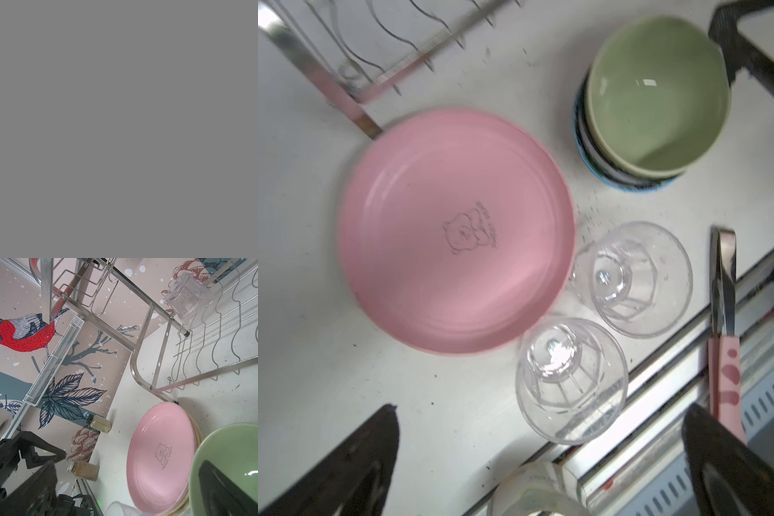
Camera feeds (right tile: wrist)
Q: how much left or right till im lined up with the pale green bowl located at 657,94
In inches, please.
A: right: 4.4 in
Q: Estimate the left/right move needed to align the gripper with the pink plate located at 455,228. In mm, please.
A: left: 74 mm
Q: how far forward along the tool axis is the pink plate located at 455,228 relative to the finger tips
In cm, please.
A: roughly 19.1 cm
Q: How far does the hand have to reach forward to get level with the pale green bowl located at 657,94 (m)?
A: roughly 0.234 m
